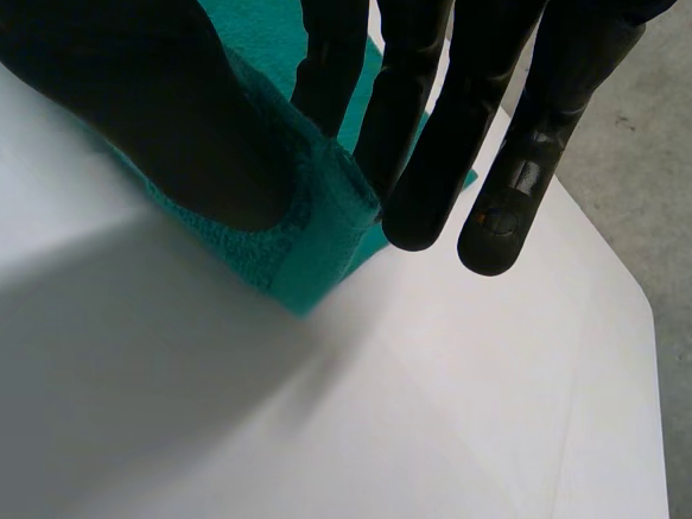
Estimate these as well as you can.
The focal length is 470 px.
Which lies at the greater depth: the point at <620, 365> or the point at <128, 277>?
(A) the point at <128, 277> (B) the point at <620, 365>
(B)
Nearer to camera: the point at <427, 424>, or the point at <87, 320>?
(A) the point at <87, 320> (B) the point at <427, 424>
(A)
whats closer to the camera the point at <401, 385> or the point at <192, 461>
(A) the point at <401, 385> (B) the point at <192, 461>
(B)
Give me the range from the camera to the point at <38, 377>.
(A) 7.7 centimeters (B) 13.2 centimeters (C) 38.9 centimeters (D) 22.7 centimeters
(B)
